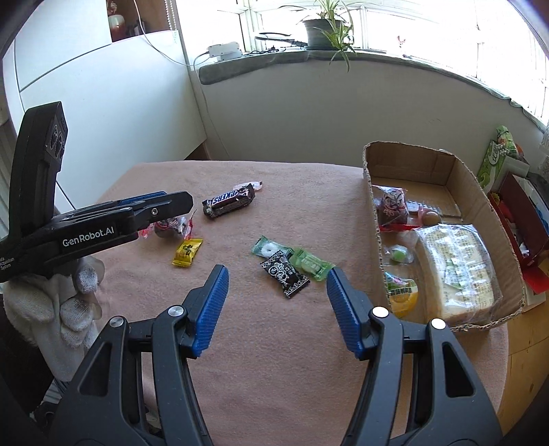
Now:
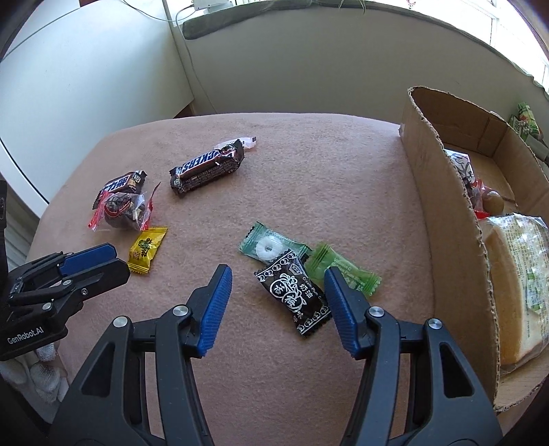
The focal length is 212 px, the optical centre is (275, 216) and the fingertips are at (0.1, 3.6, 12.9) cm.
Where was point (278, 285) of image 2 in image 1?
[273, 269]
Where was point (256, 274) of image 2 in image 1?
[261, 264]
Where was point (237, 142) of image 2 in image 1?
[250, 185]
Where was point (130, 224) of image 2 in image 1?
[176, 235]
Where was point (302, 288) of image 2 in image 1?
[286, 269]
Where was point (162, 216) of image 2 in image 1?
[198, 232]
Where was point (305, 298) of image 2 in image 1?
[288, 275]
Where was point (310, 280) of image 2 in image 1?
[292, 265]
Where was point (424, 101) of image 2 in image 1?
[380, 151]
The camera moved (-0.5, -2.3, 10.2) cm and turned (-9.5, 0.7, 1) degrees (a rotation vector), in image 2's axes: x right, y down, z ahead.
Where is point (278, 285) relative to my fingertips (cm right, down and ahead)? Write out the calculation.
Same point in image 1: (273, 269)
Lens distortion: small
Without the rotation = (273, 269) rotated by (9.5, -0.7, -1) degrees = (271, 233)
Disparity in y = 233 − 285 = -52 px
Pixels from centre = 233 − 216 = 17 px
Depth = (focal length × move down − pixels from centre × move ahead) ÷ disparity = (212 × (-2.3) − 17 × 10.2) ÷ (-52) = (-487.6 − 173.4) ÷ (-52) = -661 ÷ (-52) = 12.7 cm
Right of the camera ≈ 0.2 cm
Down from the camera ≈ 4.3 cm
From the fingertips = (right, down, depth) − fingertips = (0.2, 4.3, 12.7) − (0.1, 3.6, 12.9) = (0.1, 0.7, -0.2) cm
Between the fingers? yes
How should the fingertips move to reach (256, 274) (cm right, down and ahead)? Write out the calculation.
Same point in image 1: (261, 264)
Lens distortion: small
Without the rotation = (261, 264) rotated by (9.5, -0.7, -1) degrees = (259, 228)
Disparity in y = 228 − 274 = -46 px
Pixels from centre = 228 − 216 = 12 px
Depth = (focal length × move down − pixels from centre × move ahead) ÷ disparity = (212 × (-2.3) − 12 × 10.2) ÷ (-46) = (-487.6 − 122.4) ÷ (-46) = -610 ÷ (-46) = 13.3 cm
Right of the camera = (x − centre x) × depth ÷ focal length = (256 − 275) × 13.3 ÷ 212 = -1.2 cm
Down from the camera = (y − centre y) × depth ÷ focal length = (274 − 216) × 13.3 ÷ 212 = 3.6 cm
From the fingertips = (right, down, depth) − fingertips = (-1.2, 3.6, 13.3) − (0.1, 3.6, 12.9) = (-1.3, 0.0, 0.4) cm
Between the fingers? yes
